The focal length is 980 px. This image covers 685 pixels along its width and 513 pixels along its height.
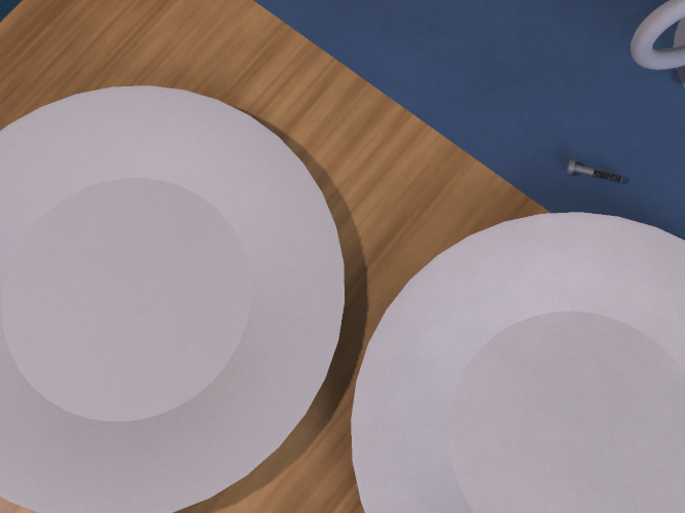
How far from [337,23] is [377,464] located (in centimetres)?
23.5

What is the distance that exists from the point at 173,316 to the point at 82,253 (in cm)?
5.8

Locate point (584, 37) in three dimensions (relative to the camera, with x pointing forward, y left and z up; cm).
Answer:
(51.5, -12.8, 11.5)

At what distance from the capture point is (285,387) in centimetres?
45.4

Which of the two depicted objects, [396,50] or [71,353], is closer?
[71,353]

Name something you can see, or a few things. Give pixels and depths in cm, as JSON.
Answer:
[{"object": "plate", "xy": [123, 303], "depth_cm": 47.8}, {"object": "bolt", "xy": [591, 172], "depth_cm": 48.7}]

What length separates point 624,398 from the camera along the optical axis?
45.6cm

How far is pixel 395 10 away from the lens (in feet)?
1.718

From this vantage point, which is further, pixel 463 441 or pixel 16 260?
pixel 16 260

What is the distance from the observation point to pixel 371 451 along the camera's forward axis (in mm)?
439

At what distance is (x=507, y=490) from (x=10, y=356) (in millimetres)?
245

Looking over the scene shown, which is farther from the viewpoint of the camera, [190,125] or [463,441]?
[190,125]

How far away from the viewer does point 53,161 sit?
494mm

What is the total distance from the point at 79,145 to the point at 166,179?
4.8 centimetres

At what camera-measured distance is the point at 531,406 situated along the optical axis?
17.96 inches

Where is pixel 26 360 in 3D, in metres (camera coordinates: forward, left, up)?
(0.471, 0.154, -0.050)

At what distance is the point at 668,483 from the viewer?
1.456ft

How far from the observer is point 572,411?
0.455 m
